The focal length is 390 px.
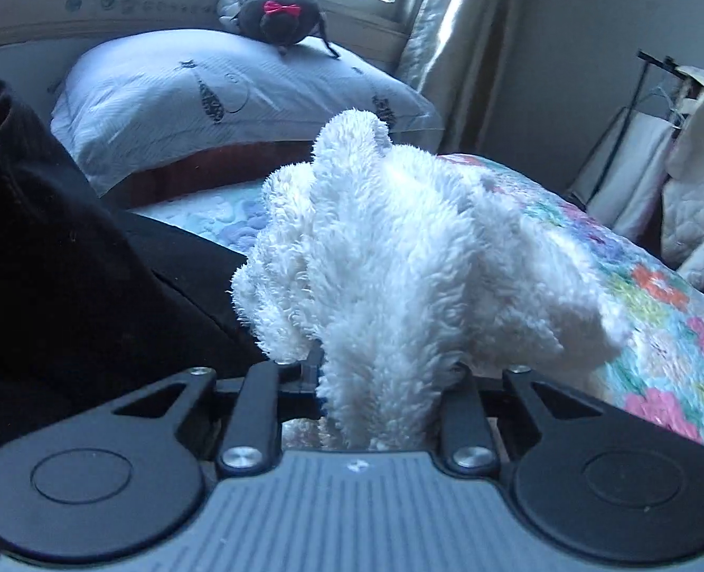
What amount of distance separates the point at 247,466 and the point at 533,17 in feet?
5.834

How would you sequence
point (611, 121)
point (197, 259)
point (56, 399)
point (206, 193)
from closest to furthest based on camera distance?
point (56, 399), point (197, 259), point (206, 193), point (611, 121)

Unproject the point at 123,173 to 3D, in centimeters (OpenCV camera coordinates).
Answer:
(-27.0, -12.7, 39.5)

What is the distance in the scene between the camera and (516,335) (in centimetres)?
11.8

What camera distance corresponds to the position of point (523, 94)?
1346mm

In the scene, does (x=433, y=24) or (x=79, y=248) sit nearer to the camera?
(x=79, y=248)

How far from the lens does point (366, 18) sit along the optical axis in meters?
0.962

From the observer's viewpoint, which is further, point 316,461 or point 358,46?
point 358,46

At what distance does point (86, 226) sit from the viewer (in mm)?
198

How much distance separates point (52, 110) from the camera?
1.651 feet

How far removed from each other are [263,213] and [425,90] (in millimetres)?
798

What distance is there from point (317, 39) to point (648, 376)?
32.45 inches

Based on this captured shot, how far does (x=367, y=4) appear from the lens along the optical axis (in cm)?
97.7

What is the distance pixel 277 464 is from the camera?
6.5 centimetres

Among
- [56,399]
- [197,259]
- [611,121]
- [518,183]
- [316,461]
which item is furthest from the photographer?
[611,121]

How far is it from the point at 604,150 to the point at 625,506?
1447 mm

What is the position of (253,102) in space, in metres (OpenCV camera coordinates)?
(-0.137, -0.251, 0.491)

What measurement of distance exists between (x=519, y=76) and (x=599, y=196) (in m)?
0.633

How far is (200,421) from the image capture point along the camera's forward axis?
3.18 inches

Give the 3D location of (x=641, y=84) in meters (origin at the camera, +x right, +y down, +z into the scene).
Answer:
(0.934, -0.622, 0.880)

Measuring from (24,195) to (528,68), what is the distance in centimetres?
166.9

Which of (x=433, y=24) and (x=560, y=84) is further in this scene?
(x=560, y=84)

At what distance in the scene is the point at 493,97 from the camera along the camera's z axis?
1.186 m
